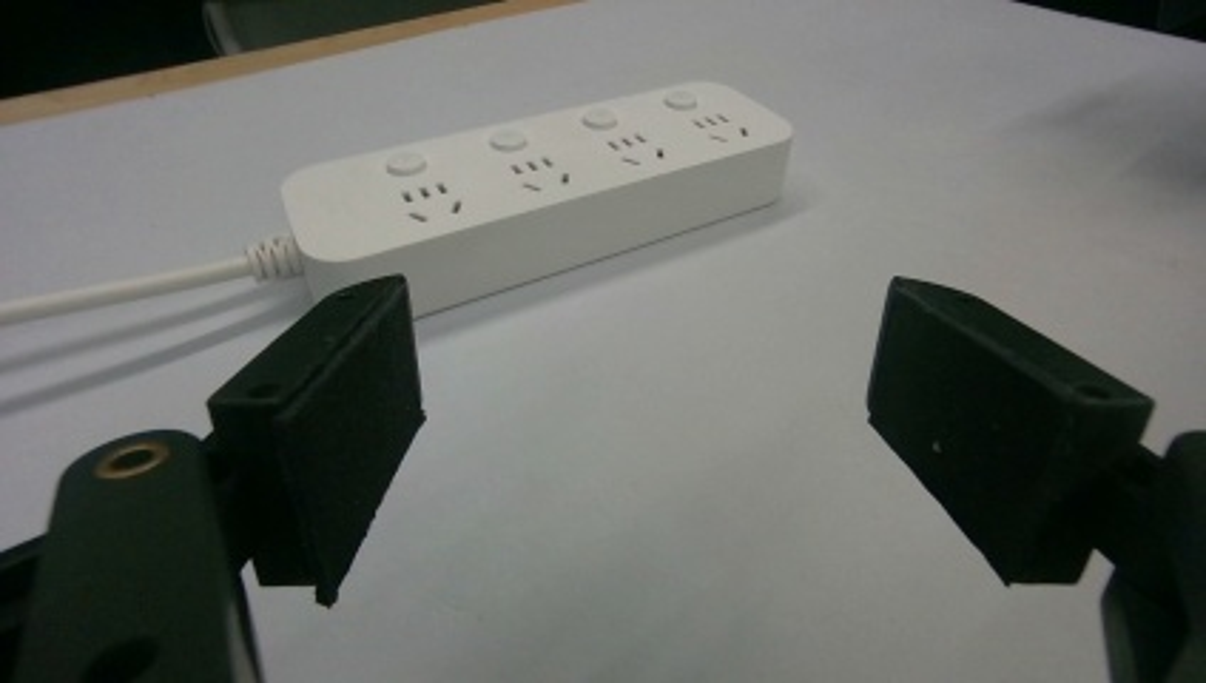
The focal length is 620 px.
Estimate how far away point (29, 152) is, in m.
0.30
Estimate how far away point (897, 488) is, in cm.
17.1
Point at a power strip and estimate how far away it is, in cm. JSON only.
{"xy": [479, 209], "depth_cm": 21.4}
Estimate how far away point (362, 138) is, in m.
0.32
